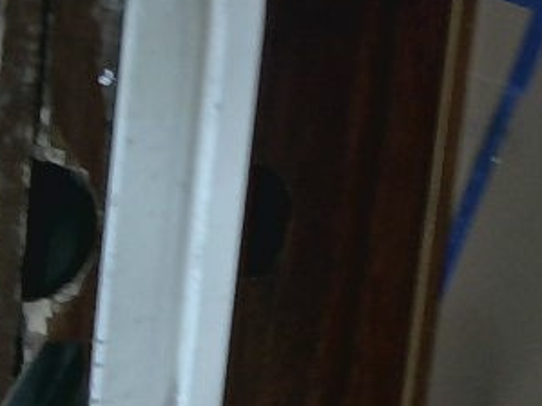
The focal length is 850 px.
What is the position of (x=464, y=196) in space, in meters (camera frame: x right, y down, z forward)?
(0.083, -0.003, 0.362)

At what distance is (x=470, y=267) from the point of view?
0.367 metres

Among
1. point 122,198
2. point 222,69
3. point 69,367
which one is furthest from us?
point 122,198

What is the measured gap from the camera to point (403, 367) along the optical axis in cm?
36.3

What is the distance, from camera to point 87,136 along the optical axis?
239mm

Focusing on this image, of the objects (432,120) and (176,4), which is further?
(432,120)

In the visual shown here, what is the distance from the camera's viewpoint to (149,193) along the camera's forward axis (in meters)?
0.248

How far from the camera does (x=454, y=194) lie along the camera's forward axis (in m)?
0.364

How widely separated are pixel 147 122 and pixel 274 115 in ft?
0.190

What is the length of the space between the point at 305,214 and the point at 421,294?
8.2cm

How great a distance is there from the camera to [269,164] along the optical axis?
291 mm

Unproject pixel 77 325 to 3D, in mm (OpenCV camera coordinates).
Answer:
(-56, 35, 249)

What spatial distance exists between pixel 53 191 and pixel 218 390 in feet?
0.235

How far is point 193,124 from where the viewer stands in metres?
0.245

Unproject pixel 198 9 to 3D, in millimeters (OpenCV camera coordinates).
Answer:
(-20, -54, 235)

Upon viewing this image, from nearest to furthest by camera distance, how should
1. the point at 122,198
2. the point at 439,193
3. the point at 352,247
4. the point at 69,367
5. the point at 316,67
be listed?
1. the point at 69,367
2. the point at 122,198
3. the point at 316,67
4. the point at 352,247
5. the point at 439,193

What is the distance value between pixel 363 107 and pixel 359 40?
26 mm

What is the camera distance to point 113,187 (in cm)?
24.3

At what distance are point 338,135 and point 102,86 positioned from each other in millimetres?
102

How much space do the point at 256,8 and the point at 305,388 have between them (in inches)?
6.31

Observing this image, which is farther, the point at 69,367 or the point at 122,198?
the point at 122,198

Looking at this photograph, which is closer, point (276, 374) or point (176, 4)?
point (176, 4)

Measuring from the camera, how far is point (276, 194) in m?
0.296
